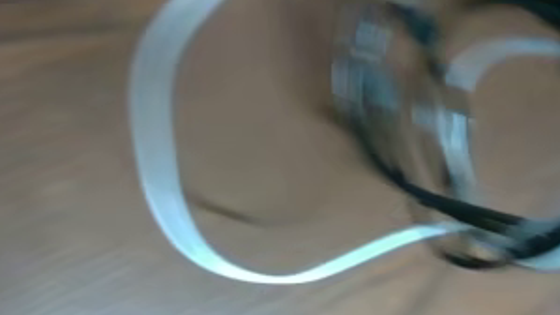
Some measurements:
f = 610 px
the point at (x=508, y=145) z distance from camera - 37.6 centimeters
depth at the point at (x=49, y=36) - 29.2 centimeters
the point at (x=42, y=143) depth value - 28.5 centimeters
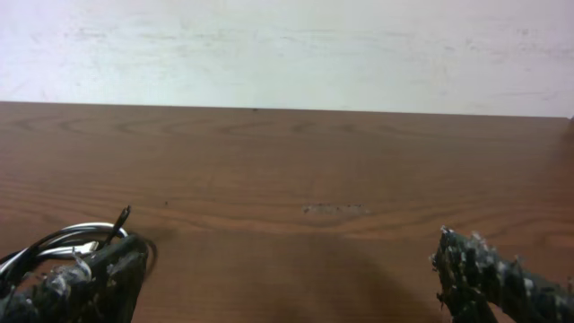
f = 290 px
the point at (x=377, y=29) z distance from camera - 52.5 centimeters
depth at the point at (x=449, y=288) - 8.7 centimeters
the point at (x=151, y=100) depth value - 61.9 centimeters
